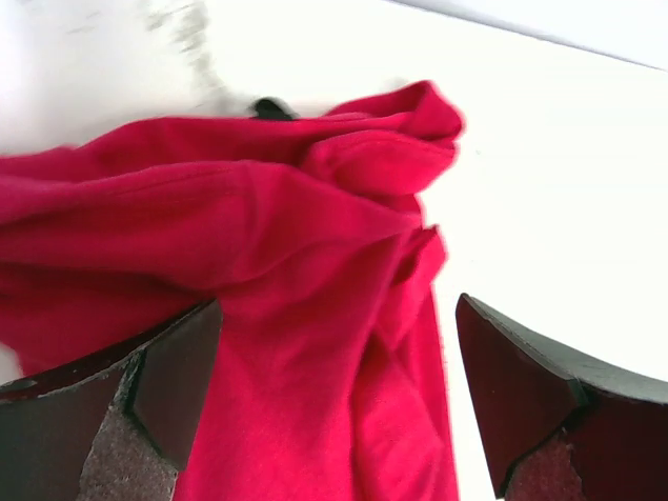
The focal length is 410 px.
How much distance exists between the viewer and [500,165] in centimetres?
27.5

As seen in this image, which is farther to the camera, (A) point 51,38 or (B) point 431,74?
(B) point 431,74

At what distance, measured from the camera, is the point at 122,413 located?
8.3 cm

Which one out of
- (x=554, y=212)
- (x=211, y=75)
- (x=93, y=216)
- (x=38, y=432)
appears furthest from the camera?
(x=554, y=212)

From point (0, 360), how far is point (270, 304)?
0.083 m

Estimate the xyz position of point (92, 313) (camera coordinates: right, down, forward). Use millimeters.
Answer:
(-71, 19, 122)

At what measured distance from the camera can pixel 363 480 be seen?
7.15 inches

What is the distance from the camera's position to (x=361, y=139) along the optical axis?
0.546 feet

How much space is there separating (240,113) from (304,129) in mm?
28

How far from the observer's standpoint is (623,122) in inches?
15.79

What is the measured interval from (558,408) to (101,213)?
0.119 m

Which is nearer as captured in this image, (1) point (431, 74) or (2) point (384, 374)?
(2) point (384, 374)

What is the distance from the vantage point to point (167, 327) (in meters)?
0.110

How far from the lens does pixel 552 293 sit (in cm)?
33.1

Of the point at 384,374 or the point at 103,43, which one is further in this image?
the point at 384,374

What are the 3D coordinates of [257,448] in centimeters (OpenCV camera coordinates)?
(-2.9, 7.4, 15.3)

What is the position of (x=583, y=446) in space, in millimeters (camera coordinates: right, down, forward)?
(43, 34, 69)

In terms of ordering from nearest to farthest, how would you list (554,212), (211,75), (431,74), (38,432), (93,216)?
(38,432) < (93,216) < (211,75) < (431,74) < (554,212)

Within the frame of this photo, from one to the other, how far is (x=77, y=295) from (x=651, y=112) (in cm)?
56.3

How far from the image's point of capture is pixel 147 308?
0.426ft

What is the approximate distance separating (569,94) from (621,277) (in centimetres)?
20.8

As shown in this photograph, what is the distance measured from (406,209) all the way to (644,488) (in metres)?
0.154

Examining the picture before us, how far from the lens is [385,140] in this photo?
0.173 metres
